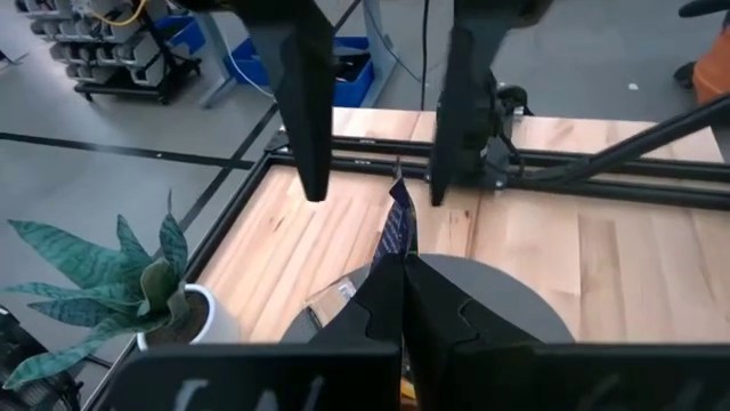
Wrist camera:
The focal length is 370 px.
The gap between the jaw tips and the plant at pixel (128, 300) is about 36.3 cm.
